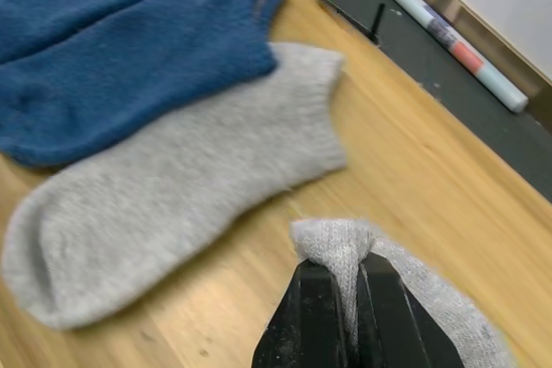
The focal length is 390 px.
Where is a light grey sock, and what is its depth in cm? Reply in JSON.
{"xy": [116, 221], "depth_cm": 19.1}
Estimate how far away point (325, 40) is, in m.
0.248
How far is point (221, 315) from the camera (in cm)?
18.2
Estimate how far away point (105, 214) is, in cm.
19.2
